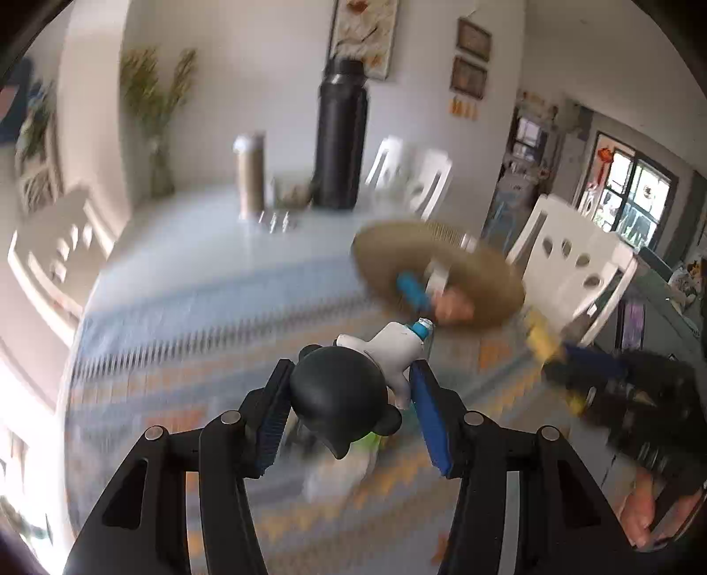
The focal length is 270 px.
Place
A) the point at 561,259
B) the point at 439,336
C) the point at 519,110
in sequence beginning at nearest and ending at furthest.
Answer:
the point at 439,336 → the point at 561,259 → the point at 519,110

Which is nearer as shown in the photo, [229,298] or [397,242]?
[229,298]

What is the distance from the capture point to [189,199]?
27.10 inches

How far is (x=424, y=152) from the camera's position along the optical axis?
0.758 metres

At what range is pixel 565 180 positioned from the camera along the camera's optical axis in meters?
3.425

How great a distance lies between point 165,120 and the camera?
0.578 metres

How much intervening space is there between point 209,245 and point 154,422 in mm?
367

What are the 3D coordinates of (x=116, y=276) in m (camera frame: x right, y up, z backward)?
(-0.448, 0.036, -0.376)

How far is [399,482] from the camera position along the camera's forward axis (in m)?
0.202

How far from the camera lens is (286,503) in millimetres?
178

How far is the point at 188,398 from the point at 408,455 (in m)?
0.235

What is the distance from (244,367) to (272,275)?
17.8cm

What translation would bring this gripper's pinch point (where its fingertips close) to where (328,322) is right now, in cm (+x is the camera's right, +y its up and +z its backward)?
(-2.9, -0.1, -22.6)

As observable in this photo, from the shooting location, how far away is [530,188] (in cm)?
362.3

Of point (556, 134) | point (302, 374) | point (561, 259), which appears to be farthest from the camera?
point (556, 134)

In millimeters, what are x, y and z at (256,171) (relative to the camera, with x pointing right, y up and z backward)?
(-207, 273, -530)

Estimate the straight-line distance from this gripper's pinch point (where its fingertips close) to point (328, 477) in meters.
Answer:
0.134

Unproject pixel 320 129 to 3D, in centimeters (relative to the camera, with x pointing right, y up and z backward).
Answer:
(-6.9, 37.7, -53.5)

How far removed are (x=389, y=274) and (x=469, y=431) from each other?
0.370 metres

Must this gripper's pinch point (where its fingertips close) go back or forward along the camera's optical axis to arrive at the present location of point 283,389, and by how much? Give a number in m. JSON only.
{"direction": "back", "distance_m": 0.030}

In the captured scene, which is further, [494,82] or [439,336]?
[494,82]

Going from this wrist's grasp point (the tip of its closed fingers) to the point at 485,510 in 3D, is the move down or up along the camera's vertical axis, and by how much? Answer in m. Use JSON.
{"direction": "down", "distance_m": 0.016}

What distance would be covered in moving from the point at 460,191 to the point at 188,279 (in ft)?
4.823

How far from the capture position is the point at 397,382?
0.122 metres

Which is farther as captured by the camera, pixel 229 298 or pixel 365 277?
pixel 229 298

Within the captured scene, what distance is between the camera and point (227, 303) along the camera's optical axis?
0.362 meters

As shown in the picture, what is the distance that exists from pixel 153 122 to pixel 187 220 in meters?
0.416
